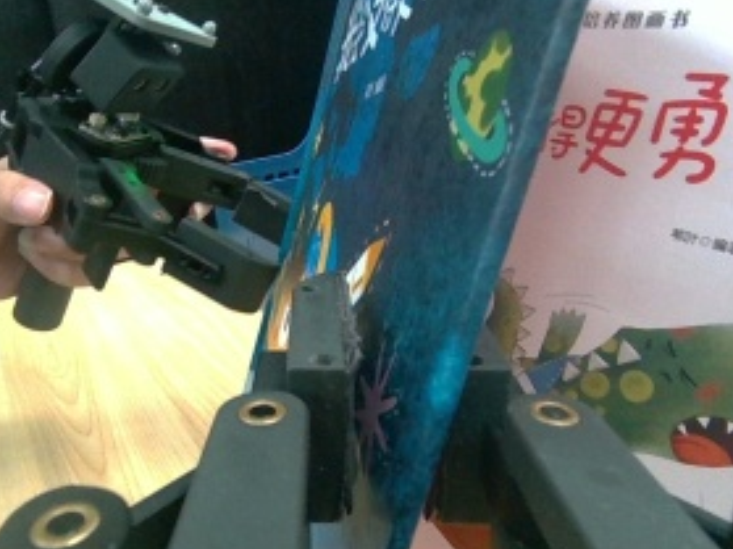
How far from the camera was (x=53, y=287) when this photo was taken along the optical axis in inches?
10.27

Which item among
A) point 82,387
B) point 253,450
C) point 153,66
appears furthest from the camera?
point 82,387

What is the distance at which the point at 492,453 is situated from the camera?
0.074 m

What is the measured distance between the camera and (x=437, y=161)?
88mm

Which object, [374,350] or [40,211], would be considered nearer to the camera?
[374,350]

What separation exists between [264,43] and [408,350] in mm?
1337

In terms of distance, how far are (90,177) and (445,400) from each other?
0.596 ft

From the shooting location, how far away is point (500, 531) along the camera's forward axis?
7.4cm

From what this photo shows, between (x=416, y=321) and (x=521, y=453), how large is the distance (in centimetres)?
2.3

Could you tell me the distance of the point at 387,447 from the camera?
0.269 feet

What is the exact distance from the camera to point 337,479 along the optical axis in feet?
0.265

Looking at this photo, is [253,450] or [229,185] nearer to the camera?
[253,450]

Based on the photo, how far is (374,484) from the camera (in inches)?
3.30

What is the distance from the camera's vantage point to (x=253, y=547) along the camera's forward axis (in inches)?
1.96

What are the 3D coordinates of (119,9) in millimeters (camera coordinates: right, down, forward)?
(-93, -100, 211)

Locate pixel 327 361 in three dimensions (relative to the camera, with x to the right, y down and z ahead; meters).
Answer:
(-0.006, 0.012, 0.081)

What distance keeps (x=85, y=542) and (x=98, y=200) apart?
16.9 centimetres

